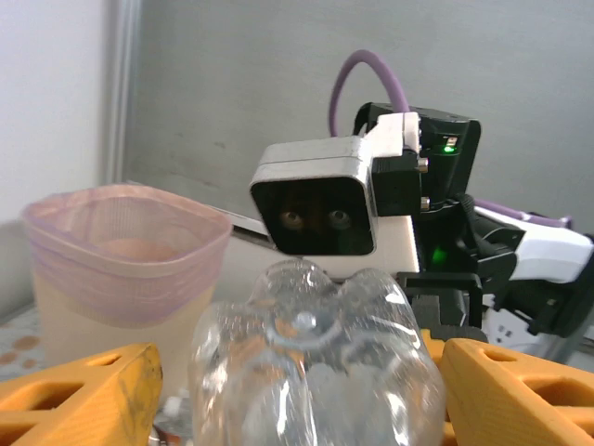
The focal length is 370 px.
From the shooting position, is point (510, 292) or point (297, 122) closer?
point (510, 292)

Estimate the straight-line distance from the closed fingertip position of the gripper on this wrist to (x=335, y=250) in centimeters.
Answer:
6.1

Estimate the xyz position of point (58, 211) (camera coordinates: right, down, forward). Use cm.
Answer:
(-34.4, -1.7, 53.2)

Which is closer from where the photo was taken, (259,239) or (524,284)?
(524,284)

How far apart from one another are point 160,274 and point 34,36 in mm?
522

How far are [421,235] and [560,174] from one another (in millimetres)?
621

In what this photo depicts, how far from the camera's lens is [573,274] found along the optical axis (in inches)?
15.04

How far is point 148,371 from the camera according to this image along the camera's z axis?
8.8cm

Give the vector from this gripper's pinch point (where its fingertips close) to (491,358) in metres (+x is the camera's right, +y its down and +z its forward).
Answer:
(0.042, -0.005, -0.013)

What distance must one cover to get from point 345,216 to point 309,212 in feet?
0.04

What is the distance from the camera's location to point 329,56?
733mm

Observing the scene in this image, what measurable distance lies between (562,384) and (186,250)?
64.9cm

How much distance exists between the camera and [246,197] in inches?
34.25

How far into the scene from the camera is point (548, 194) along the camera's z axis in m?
0.71

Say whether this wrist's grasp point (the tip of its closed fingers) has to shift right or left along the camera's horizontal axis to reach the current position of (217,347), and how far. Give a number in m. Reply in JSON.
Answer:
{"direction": "left", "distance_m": 0.019}

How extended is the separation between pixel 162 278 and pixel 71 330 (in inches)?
6.68

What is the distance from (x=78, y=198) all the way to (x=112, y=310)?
0.712 feet

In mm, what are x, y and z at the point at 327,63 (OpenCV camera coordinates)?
(69, -323, 739)

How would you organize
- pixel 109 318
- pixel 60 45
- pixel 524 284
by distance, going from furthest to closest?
1. pixel 60 45
2. pixel 109 318
3. pixel 524 284

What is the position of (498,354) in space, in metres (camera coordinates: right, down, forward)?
(0.046, 0.029, 0.081)

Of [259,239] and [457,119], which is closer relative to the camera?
[457,119]

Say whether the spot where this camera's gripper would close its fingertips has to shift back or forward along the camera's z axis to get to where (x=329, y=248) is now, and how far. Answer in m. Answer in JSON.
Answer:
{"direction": "forward", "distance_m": 0.053}

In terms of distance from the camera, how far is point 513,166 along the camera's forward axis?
0.71m

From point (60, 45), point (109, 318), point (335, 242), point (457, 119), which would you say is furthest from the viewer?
point (60, 45)

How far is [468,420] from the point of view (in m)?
0.08

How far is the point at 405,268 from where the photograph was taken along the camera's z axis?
0.543 feet

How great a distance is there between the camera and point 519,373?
0.231 ft
